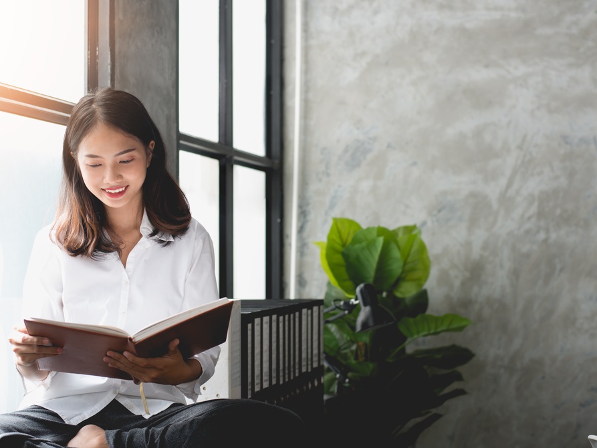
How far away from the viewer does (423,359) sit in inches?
107

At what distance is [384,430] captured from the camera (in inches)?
103

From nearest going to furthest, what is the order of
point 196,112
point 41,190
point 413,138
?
1. point 41,190
2. point 196,112
3. point 413,138

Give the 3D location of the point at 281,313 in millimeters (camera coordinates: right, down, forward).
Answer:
(-54, 288, 2044)

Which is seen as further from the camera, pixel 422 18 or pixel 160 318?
pixel 422 18

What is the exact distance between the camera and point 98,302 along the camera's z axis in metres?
1.50

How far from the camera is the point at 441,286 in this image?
3.10m

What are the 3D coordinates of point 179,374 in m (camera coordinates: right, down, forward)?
(-0.25, 0.32, 1.34)

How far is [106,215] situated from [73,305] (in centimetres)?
25

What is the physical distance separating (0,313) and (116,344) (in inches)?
29.6

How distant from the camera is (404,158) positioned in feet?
10.4

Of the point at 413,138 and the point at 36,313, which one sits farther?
the point at 413,138

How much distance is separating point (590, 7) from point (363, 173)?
4.23 ft

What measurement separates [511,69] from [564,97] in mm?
277

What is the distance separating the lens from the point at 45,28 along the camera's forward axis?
1.92m

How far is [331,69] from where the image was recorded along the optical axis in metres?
3.33

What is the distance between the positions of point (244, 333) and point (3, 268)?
70 centimetres

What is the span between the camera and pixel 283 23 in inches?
136

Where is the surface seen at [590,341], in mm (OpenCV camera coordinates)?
(1326, 533, 2908)

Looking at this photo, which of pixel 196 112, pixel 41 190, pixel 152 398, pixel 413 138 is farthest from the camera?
pixel 413 138

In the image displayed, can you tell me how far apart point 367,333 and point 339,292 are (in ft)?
0.78

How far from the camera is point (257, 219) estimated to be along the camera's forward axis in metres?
3.30

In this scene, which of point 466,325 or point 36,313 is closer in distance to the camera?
point 36,313
